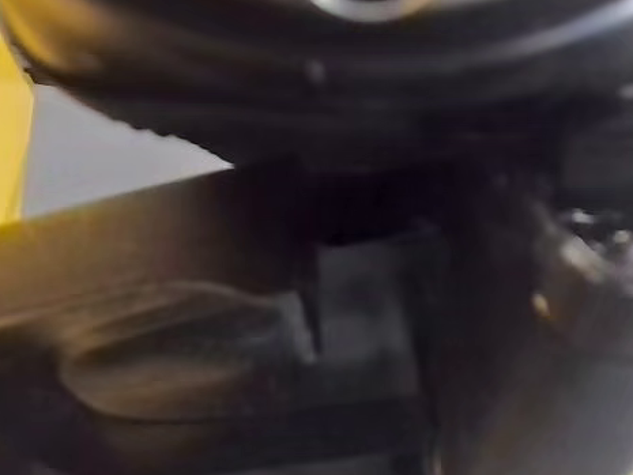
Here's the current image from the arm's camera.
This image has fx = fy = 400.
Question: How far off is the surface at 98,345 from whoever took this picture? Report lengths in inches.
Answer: Approximately 3.0 in

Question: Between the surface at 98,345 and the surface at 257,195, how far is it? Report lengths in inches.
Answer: Approximately 1.5 in

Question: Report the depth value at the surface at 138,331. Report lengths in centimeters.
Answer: Approximately 7.4 cm

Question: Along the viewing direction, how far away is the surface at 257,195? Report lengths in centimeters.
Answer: Approximately 7.2 cm

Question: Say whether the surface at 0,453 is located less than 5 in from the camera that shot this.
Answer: Yes

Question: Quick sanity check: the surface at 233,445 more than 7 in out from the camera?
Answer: No

